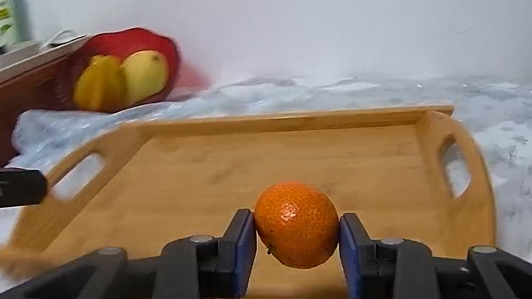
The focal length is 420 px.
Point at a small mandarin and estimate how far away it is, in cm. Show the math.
Pixel: (298, 230)
Opposite edges: (293, 180), (300, 269)
Size in pixels = sqrt((300 - 293)^2 + (269 - 180)^2) = 89 px
Real size ≈ 3.1 cm
Depth = focal length * real size / size in pixels = 420 * 3.1 / 89 = 14.6 cm
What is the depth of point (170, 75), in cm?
65.4
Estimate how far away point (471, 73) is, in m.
0.725
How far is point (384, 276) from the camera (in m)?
0.096
